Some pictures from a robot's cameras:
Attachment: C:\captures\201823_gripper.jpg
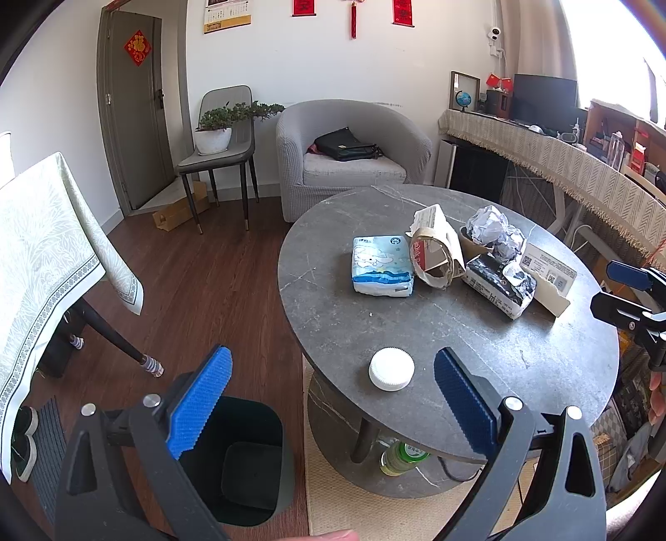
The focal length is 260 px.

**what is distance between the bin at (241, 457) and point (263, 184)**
63.9 inches

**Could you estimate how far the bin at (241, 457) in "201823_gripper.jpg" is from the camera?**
19.6 inches

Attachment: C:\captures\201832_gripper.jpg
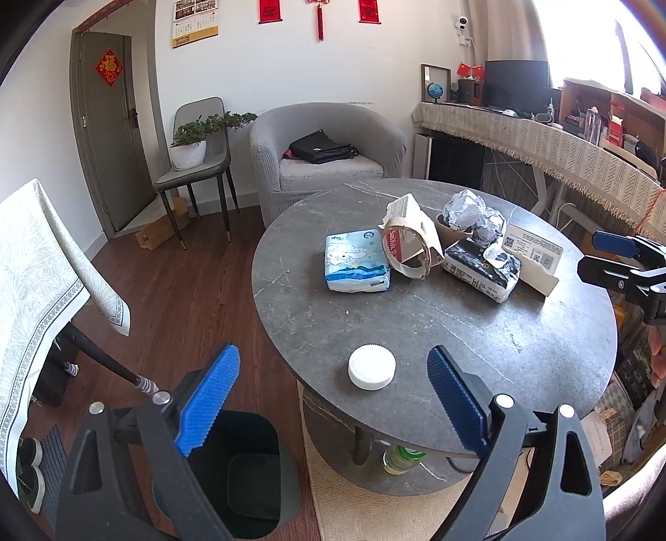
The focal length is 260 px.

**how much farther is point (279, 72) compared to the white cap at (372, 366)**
40.7 inches

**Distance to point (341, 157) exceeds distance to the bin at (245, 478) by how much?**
29.8 inches

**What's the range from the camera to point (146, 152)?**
77.9 inches

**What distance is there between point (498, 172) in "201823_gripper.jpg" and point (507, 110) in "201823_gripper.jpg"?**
19.3 inches

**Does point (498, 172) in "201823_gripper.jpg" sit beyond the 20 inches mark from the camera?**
Yes

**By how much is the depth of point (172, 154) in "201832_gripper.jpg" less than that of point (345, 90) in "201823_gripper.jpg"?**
8.3 inches

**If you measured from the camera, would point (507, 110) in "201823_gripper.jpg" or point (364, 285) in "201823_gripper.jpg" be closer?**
Point (364, 285) in "201823_gripper.jpg"

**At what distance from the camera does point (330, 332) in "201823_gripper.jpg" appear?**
7.8 inches

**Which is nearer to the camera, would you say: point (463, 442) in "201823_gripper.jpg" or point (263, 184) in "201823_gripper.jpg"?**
Point (463, 442) in "201823_gripper.jpg"

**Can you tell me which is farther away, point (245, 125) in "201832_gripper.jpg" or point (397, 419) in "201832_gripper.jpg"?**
Point (245, 125) in "201832_gripper.jpg"

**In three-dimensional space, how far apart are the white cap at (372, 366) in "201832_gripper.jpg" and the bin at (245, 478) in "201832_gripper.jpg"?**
23.1 inches

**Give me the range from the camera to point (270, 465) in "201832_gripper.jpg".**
19.4 inches

